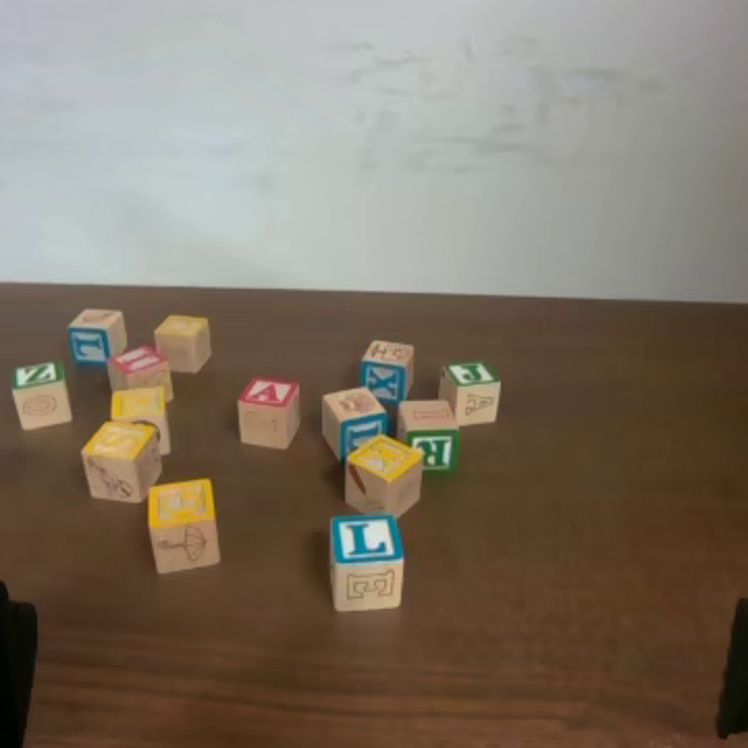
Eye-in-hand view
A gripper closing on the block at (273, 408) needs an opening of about 0.036 m.
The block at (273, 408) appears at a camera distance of 0.409 m.
